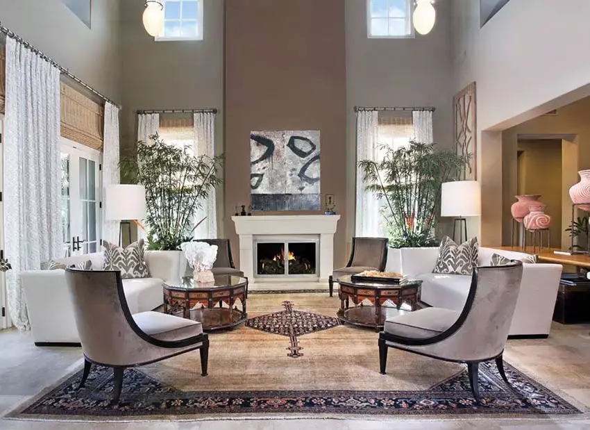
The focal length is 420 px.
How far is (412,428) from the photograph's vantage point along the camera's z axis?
231cm

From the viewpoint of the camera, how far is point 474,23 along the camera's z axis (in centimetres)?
655

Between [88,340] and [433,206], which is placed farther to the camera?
[433,206]

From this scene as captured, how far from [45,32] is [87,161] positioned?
186 centimetres

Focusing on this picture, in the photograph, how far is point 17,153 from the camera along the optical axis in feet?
14.0

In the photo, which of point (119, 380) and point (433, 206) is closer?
point (119, 380)

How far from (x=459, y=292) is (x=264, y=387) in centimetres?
231

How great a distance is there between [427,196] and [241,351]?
4402 millimetres

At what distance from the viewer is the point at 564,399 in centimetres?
263

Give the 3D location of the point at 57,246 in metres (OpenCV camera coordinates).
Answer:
(-2.74, 0.36, 4.81)

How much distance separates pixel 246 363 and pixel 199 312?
1.63 meters

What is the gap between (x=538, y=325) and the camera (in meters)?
3.84

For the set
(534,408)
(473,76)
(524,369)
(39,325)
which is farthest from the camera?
(473,76)

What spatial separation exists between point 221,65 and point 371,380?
6.06 metres

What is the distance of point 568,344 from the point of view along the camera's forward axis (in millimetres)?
3707

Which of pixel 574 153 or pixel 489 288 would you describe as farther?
pixel 574 153

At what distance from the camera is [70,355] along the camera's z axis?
3.50 meters

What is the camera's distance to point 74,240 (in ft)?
18.8

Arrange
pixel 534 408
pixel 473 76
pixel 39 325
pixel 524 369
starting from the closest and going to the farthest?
pixel 534 408
pixel 524 369
pixel 39 325
pixel 473 76

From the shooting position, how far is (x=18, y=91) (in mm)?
4305

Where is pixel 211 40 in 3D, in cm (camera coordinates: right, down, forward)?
(-146, -304, 730)

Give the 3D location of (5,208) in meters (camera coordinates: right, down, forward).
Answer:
(-2.91, -0.06, 4.20)

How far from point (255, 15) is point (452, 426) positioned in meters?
6.82
